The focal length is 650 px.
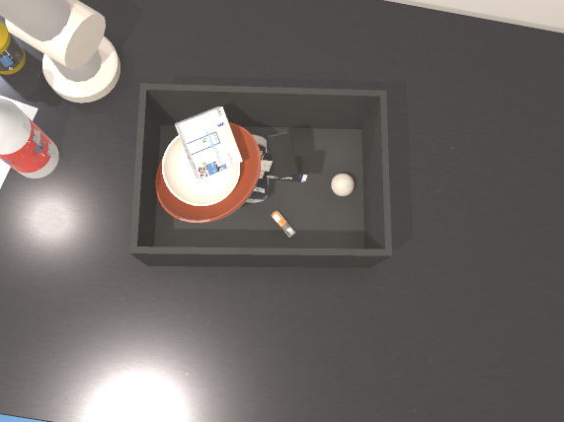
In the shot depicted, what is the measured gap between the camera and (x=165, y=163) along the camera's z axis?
3.343 ft

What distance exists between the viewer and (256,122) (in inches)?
44.40

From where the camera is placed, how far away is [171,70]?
3.825 feet

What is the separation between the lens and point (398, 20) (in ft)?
3.969

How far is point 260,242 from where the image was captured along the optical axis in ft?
3.648

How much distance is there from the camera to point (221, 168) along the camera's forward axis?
982 millimetres

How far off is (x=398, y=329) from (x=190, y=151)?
464mm

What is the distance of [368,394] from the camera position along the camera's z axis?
3.532ft

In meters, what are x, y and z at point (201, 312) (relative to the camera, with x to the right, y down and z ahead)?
(-0.135, 0.168, 1.088)

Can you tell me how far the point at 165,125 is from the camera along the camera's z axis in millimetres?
1142

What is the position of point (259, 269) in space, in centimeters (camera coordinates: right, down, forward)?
(-3.9, 10.0, 110.6)

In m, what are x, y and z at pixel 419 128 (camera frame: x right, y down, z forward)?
(0.251, -0.151, 1.170)

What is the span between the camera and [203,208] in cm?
103.6
